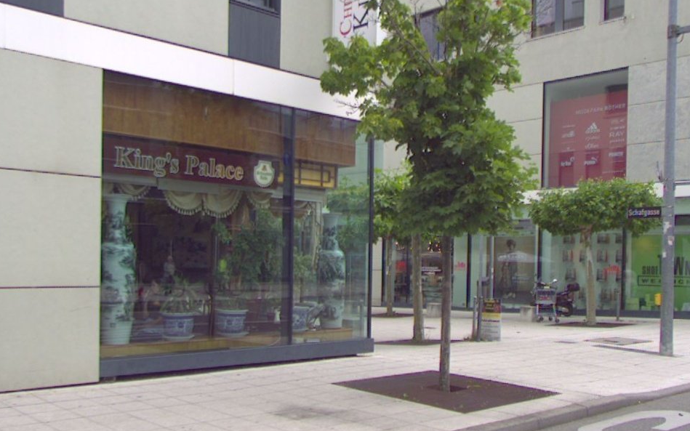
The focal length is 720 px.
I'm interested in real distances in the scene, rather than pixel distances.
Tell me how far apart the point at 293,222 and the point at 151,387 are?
462 centimetres

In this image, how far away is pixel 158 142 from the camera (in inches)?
357

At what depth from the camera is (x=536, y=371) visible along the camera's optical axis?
10237mm

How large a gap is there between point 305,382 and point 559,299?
17.8 metres

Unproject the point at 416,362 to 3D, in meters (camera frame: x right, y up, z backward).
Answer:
(1.04, -2.07, -10.55)

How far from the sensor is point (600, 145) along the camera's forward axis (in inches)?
1013

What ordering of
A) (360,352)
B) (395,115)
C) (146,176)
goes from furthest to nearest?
(360,352), (146,176), (395,115)

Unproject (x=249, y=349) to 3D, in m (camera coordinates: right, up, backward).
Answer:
(-1.30, -1.77, -9.69)

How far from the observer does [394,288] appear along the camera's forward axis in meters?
31.4

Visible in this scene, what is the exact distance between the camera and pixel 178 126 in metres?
9.31

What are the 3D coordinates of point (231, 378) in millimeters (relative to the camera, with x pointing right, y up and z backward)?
(-1413, -1944, -8768)

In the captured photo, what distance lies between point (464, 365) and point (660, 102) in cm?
1658

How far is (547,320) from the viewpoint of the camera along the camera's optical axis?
2157 centimetres

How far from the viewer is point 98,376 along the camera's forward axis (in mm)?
8117

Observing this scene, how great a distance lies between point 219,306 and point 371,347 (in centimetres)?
429

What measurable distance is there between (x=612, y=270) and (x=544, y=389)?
17.1 m

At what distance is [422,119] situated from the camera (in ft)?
27.4

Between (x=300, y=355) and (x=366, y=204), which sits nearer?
(x=300, y=355)

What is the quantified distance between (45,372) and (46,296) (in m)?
0.81

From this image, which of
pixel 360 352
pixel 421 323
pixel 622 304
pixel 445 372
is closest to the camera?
pixel 445 372

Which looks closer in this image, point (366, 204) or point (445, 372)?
point (445, 372)

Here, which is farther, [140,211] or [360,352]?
[140,211]

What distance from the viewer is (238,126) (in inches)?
393
